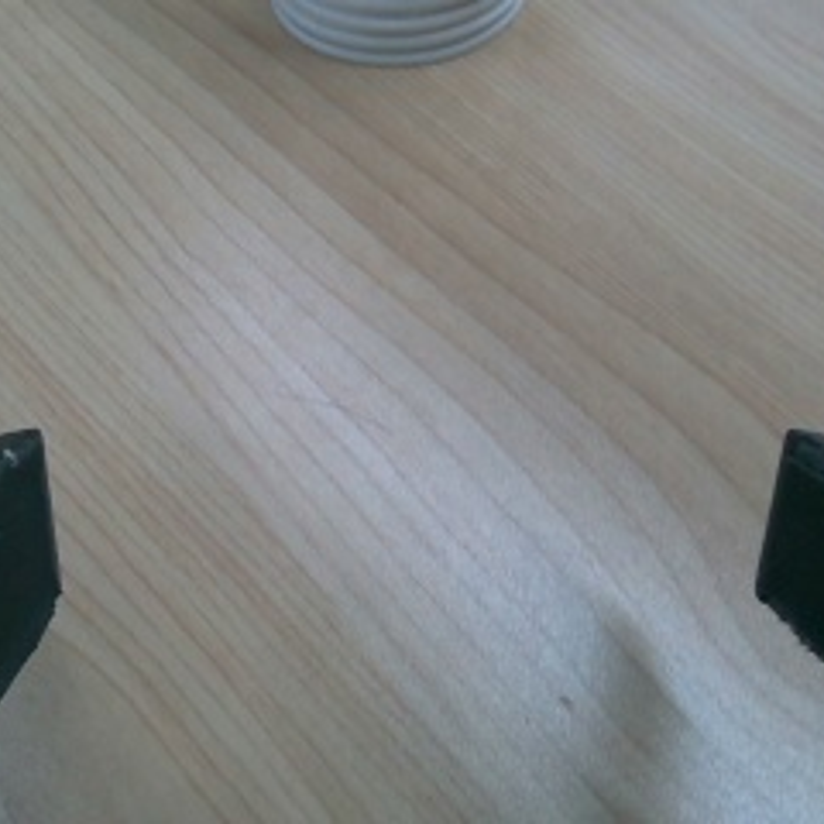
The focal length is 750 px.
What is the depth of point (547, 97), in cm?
18.8
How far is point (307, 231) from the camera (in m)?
0.171
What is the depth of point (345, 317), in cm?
15.9
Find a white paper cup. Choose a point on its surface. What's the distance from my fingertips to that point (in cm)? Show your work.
Where the fingertips would meet: pixel (397, 454), depth ≈ 11.2 cm
White paper cup: pixel (369, 36), depth ≈ 19.0 cm
Ahead = object depth − fingertip depth = 19.0 − 11.2 = 7.8 cm
Right of the fingertips ≈ -0.1 cm
Down from the fingertips ≈ -10.2 cm
Distance = √(ahead² + right² + down²) = √(7.8² + (-0.1)² + (-10.2)²) = 12.8 cm
